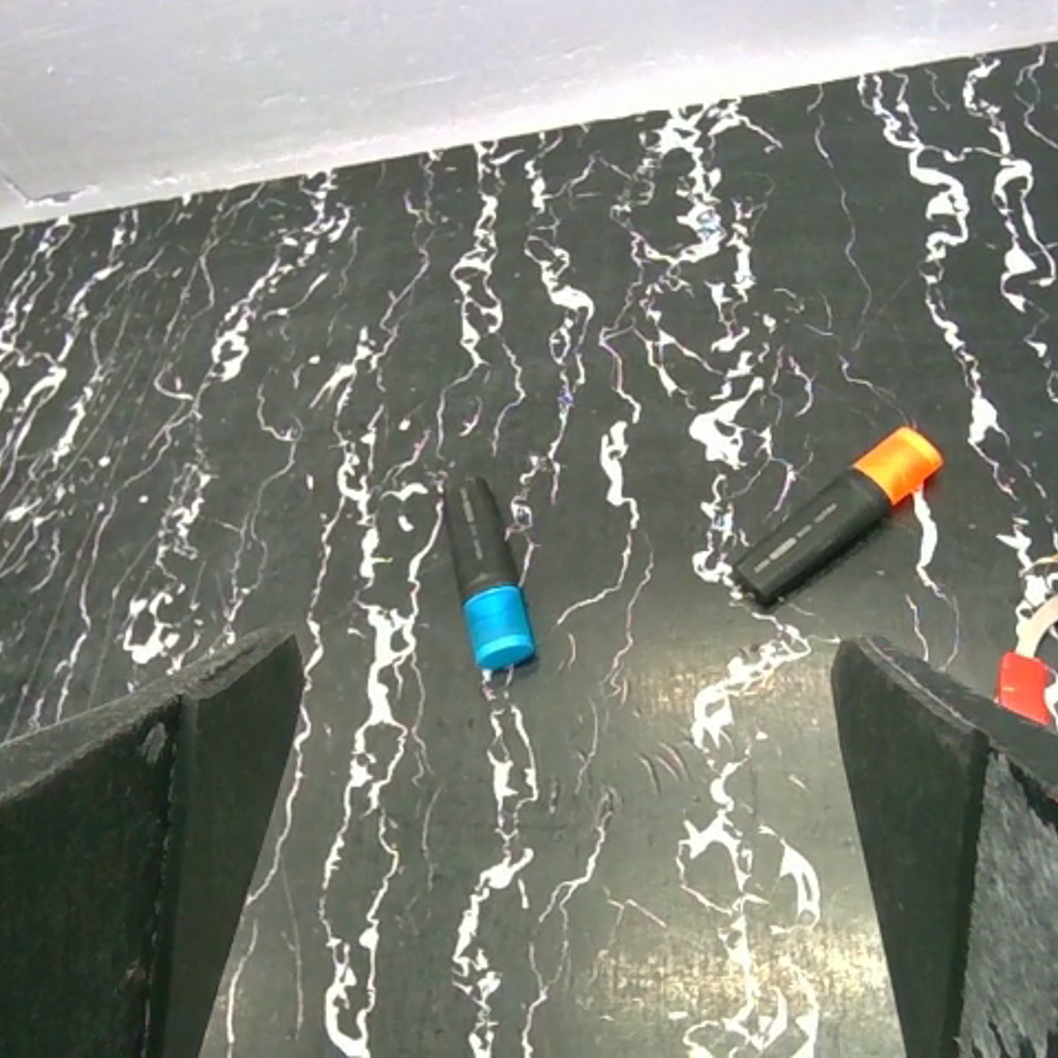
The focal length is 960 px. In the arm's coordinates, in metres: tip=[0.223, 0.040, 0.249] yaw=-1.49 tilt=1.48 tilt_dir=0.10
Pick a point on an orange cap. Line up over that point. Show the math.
Orange cap: pixel (900, 463)
Spot straight below the gripper: (733, 958)
Gap right in the image ≈ 0.093 m
Gap up in the image ≈ 0.198 m
Image right, in the arm's axes = (cos(yaw), sin(yaw)) = (cos(-1.49), sin(-1.49)) = (0.081, -0.997)
Image up, in the arm's axes = (-sin(yaw), cos(yaw)) = (0.997, 0.081)
Move = gap right · image right + gap up · image up = 0.093 · (0.081, -0.997) + 0.198 · (0.997, 0.081) = (0.205, -0.077) m
New position = tip + move = (0.223, 0.040) + (0.205, -0.077) = (0.428, -0.037) m
Distance to move = √(0.205² + (-0.077)²) = 0.219 m
Lined up to begin with (within 0.02 m)? 0.219 ≥ 0.02, so no
